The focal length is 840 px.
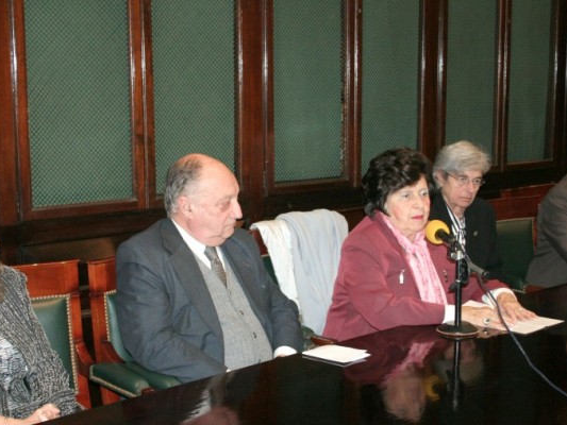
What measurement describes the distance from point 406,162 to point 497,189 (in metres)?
2.73

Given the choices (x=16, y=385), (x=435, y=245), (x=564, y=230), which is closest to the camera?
(x=16, y=385)

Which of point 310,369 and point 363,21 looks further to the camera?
point 363,21

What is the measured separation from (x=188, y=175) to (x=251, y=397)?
1.07 metres

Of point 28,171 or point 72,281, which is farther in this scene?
point 28,171

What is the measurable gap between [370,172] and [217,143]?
1.17 m

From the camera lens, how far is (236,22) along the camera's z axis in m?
4.17

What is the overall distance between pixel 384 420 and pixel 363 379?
291mm

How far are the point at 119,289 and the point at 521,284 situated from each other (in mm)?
2131

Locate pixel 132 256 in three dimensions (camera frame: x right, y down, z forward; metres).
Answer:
(-0.51, 0.15, 2.83)

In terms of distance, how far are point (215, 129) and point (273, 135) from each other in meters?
0.38

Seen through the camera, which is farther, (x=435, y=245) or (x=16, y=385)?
(x=435, y=245)

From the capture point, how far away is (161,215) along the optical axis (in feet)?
13.0

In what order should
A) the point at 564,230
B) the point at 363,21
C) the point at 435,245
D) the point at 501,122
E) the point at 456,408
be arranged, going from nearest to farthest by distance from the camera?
1. the point at 456,408
2. the point at 435,245
3. the point at 564,230
4. the point at 363,21
5. the point at 501,122

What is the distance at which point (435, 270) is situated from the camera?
3.26 metres

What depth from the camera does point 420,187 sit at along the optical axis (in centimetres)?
317

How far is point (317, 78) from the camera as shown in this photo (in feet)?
15.1

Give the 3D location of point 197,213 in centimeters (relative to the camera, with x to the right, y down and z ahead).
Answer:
(-30, 0, 292)

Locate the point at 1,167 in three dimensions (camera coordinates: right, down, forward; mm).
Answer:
(-1127, -181, 3372)

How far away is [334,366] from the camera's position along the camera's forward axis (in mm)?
2357

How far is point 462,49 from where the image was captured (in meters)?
5.39

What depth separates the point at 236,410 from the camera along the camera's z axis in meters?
2.00

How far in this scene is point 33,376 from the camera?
8.35 ft
